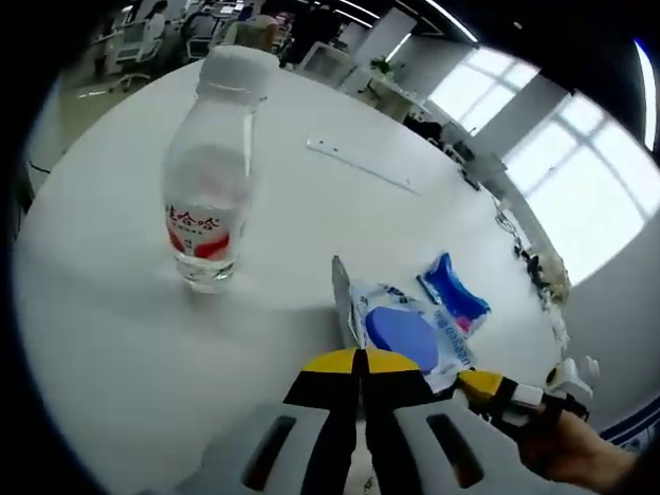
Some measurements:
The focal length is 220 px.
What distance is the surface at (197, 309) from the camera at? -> roughly 16.2 cm
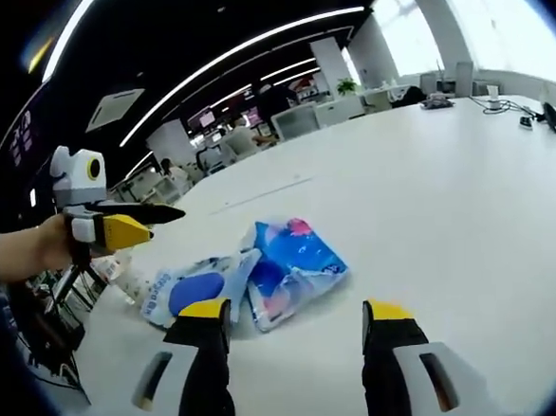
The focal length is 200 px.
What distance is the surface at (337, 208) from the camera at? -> roughly 28.5 cm
